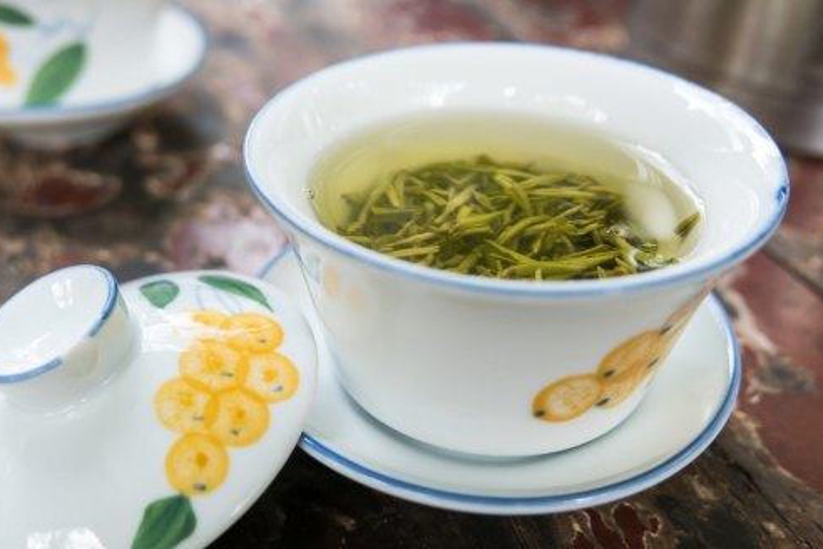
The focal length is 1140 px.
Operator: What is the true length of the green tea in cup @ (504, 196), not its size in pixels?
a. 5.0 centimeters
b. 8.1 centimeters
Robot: b
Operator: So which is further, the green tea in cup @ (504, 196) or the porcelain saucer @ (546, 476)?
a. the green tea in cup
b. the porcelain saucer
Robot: a
